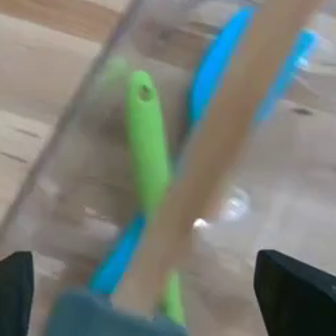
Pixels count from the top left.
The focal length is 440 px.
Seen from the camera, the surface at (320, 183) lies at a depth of 23.2 centimetres.
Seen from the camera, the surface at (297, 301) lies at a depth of 8.9 centimetres.
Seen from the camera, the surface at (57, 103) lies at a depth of 21.2 centimetres.
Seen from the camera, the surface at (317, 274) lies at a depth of 9.4 centimetres.
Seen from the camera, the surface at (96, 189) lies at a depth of 21.9 centimetres.
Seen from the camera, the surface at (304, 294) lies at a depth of 8.7 centimetres.
